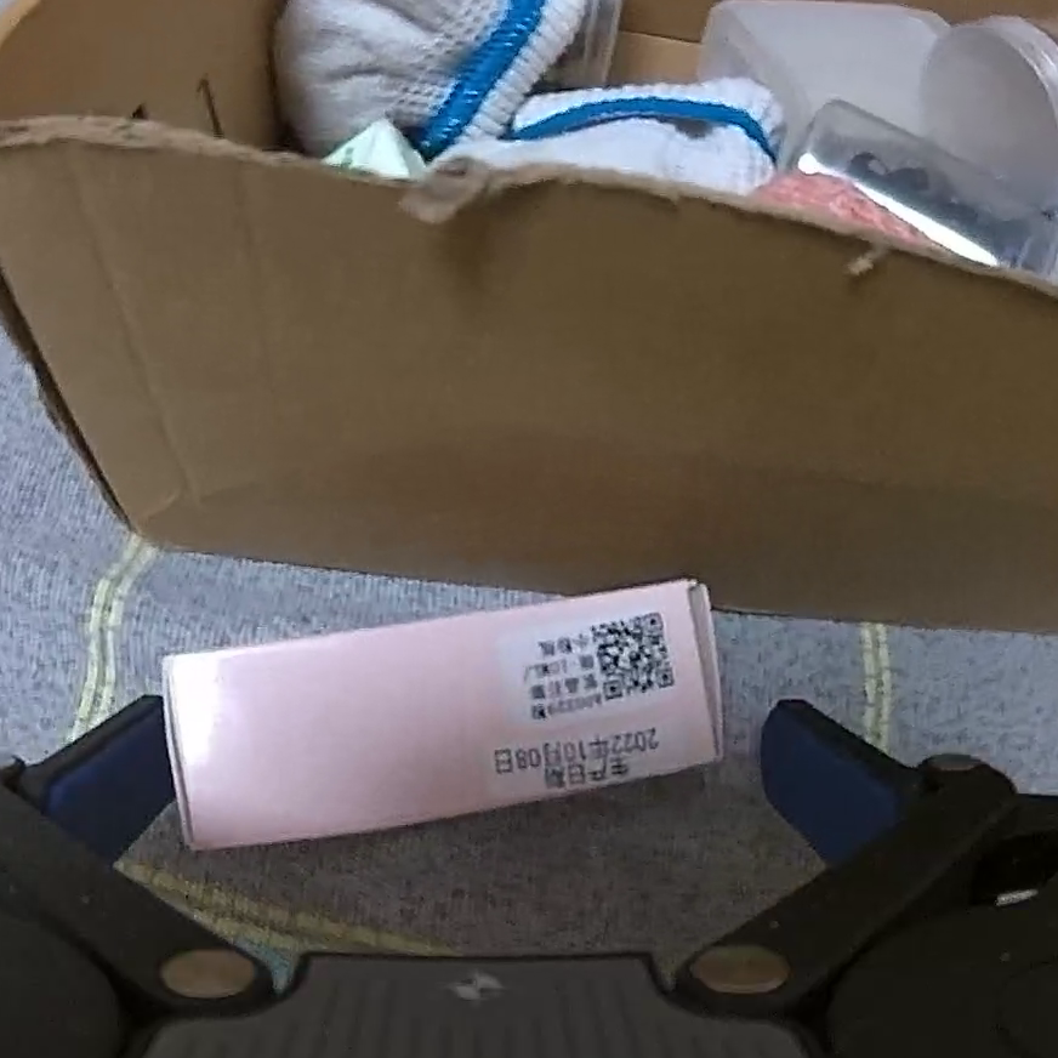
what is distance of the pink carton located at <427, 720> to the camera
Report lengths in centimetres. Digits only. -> 11.9
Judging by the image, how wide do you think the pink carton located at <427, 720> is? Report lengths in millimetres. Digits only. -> 27
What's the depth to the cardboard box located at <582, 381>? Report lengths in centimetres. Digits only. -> 10.5
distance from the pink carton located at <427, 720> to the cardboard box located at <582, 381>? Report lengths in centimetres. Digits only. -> 5.0
